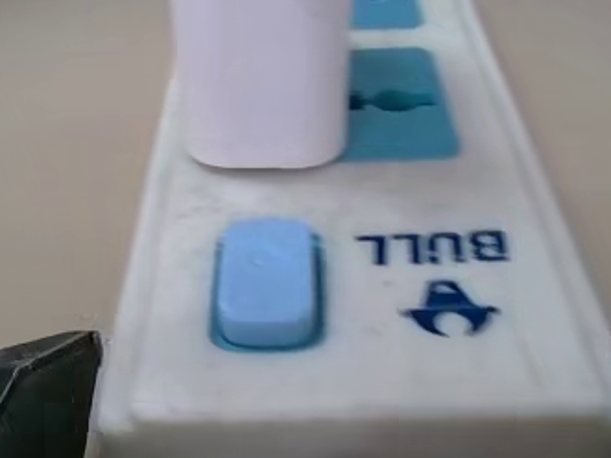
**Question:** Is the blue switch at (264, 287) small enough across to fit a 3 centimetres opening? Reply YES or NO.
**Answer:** YES

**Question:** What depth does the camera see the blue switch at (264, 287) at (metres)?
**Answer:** Its depth is about 0.083 metres.

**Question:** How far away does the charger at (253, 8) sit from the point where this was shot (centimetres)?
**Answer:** Estimated at 8.9 centimetres.

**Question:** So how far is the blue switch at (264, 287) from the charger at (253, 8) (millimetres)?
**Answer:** Around 35 millimetres, point to point.

